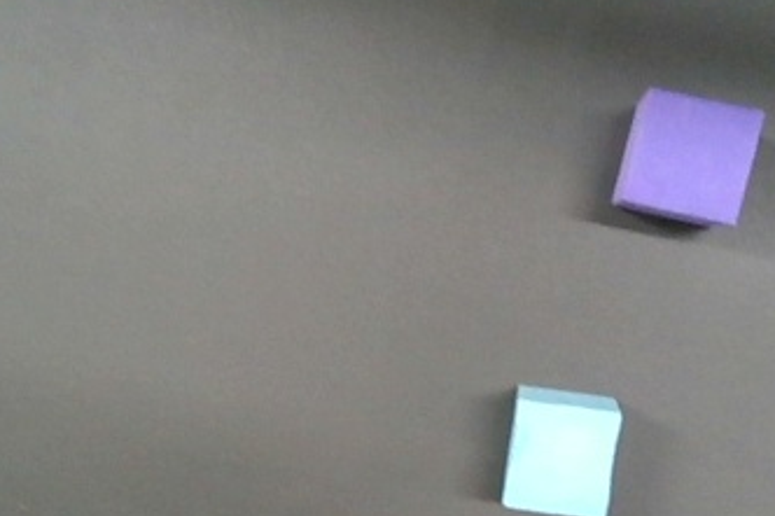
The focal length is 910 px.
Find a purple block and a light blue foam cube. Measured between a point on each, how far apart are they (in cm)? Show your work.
Purple block: at (692, 145), depth ≈ 47.2 cm
Light blue foam cube: at (561, 456), depth ≈ 49.9 cm
Difference across the image ≈ 17.7 cm
Depth difference = 49.9 − 47.2 = 2.7 cm
Total distance = √(difference across the image² + depth difference²) = √(17.7² + 2.7²) = 17.9 cm
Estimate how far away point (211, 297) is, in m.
0.576
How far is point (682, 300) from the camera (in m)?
0.541
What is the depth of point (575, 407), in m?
0.496
